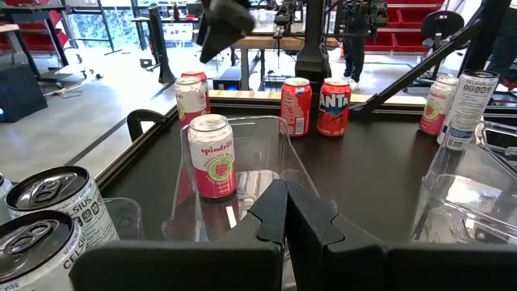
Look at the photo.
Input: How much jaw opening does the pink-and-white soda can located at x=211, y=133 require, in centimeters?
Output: 6.1 centimeters, roughly.
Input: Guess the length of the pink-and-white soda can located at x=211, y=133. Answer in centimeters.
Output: It's 13.1 centimeters long.
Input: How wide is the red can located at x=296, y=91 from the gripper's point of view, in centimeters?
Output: Close to 6.1 centimeters.
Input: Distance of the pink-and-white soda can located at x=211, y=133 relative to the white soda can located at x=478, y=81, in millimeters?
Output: It's about 494 millimeters.
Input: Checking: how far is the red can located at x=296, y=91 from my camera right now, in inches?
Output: About 21.6 inches from the camera.
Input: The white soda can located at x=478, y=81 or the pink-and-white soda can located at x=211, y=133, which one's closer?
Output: The pink-and-white soda can, it seems.
